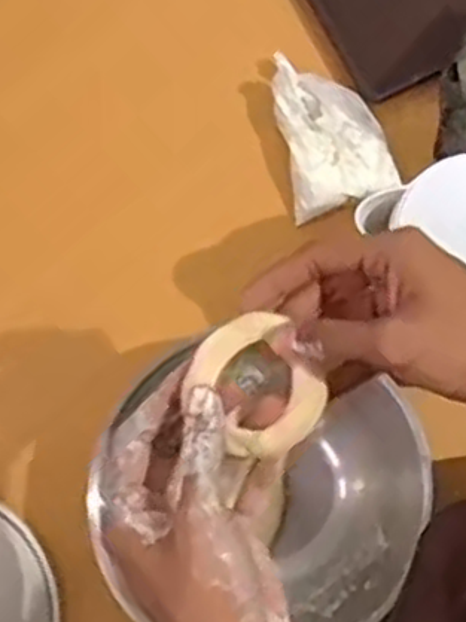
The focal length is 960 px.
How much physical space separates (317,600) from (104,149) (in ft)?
1.396

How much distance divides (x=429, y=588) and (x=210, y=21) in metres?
0.533

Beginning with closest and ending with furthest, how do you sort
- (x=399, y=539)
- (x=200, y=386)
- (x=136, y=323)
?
(x=200, y=386) → (x=399, y=539) → (x=136, y=323)

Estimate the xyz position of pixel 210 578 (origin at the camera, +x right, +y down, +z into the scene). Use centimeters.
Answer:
(-0.9, 11.4, 41.9)

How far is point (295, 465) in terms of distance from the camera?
29.80 inches

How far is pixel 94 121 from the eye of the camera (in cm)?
87.0

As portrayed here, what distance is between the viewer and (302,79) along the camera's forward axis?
788 mm

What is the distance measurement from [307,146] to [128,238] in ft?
0.583

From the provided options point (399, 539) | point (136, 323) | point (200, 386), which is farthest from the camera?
point (136, 323)

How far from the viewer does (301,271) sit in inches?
18.69

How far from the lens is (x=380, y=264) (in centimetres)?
45.4

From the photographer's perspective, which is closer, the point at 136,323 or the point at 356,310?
the point at 356,310

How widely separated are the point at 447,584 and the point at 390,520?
19.1cm

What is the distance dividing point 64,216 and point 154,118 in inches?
4.60

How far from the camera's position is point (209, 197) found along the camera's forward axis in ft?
2.759

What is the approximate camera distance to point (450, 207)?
583 millimetres

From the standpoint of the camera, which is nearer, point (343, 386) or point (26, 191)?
point (343, 386)

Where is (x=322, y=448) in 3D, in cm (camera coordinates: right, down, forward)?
(7.1, 10.8, 75.2)

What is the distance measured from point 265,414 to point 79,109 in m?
0.484

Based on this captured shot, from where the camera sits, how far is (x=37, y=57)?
0.876 meters

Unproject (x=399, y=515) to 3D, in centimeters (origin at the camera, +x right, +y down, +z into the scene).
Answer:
(12.7, 15.5, 72.2)

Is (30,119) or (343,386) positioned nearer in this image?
(343,386)

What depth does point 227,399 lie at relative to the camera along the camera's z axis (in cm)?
47.1
